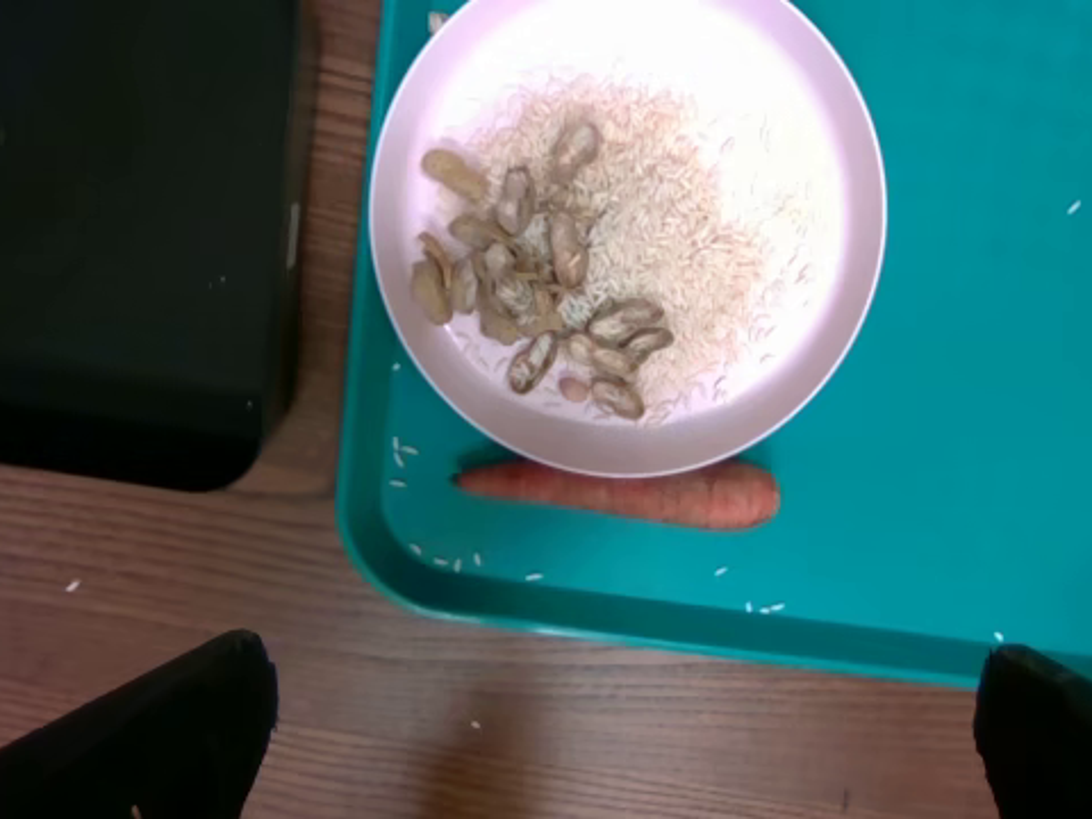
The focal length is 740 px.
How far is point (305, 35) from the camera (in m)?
0.256
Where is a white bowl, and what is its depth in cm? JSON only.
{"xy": [765, 64], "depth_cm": 26.8}
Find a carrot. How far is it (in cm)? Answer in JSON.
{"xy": [724, 497], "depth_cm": 28.9}
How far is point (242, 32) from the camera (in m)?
0.260
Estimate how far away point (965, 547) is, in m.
0.326
